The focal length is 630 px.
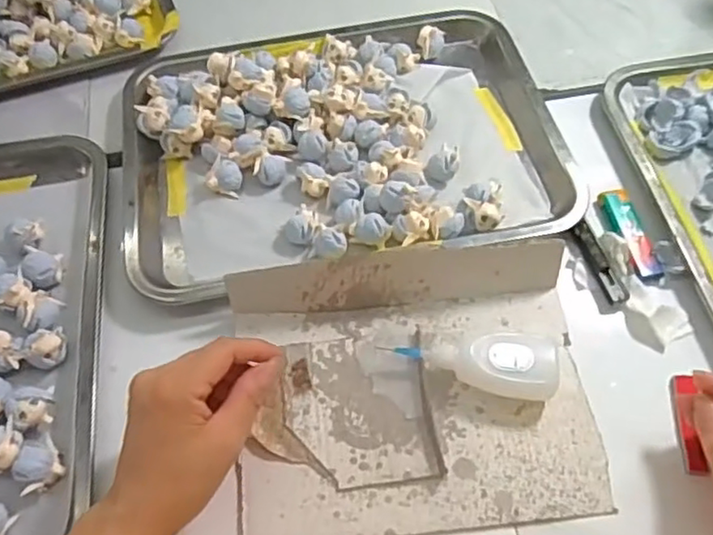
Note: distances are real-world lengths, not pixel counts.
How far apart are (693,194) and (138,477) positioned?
455 mm

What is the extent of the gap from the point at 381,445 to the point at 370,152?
9.15 inches

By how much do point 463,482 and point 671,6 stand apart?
0.523m

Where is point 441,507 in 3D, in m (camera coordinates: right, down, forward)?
(0.052, 0.147, 0.391)

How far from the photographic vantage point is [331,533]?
0.385 meters

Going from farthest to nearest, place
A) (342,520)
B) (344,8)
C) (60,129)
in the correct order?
(344,8) > (60,129) > (342,520)

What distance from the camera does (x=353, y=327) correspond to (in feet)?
1.494

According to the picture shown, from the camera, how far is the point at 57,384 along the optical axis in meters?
0.437

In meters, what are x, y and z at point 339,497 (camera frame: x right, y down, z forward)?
(-0.011, 0.143, 0.395)

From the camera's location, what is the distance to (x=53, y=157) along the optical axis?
53.7cm

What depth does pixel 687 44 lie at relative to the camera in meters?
0.601

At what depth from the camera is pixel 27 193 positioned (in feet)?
1.705

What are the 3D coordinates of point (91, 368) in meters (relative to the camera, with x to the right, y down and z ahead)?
(-0.181, 0.069, 0.430)

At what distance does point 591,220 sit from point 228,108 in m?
0.309

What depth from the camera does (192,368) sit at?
34.5cm

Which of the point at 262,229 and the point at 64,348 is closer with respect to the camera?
the point at 64,348

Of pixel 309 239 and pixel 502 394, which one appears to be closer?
pixel 502 394

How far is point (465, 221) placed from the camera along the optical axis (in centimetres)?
47.8

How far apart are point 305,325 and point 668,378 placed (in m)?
0.252

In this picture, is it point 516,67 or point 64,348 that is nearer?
point 64,348

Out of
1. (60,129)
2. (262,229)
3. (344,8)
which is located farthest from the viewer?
(344,8)

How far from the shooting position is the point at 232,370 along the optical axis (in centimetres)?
37.5

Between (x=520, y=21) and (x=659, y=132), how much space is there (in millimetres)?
187
